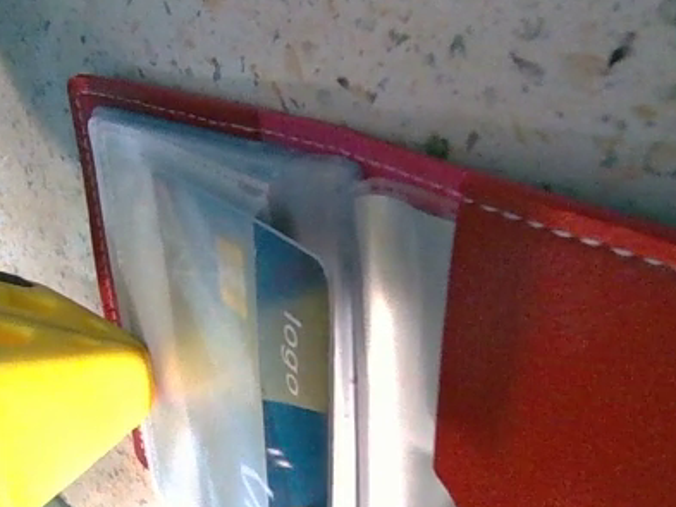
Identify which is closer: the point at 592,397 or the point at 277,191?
the point at 592,397

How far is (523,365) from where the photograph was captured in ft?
0.261

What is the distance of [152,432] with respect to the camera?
154mm

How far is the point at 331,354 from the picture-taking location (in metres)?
0.096

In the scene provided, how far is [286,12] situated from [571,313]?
0.187 feet

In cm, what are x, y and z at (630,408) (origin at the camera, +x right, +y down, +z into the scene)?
(3.1, 1.6, 7.1)

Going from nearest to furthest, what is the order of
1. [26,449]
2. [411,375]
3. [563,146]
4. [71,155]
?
1. [563,146]
2. [411,375]
3. [26,449]
4. [71,155]

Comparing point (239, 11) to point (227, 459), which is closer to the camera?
point (239, 11)

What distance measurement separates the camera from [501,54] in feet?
0.245

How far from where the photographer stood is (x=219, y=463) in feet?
0.425

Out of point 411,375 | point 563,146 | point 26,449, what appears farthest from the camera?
point 26,449

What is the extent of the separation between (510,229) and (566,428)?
0.079 feet

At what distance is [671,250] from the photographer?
2.52 inches

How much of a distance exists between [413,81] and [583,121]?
0.88 inches

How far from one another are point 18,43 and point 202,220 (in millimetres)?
95

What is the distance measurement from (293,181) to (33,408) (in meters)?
0.064

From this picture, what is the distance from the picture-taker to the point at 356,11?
87mm

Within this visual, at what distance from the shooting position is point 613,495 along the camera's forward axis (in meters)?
0.075

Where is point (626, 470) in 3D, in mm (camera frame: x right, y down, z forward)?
(32, 24, 73)

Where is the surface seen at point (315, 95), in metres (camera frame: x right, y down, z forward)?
(-0.003, -0.022, 0.097)

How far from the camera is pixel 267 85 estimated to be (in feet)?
0.342
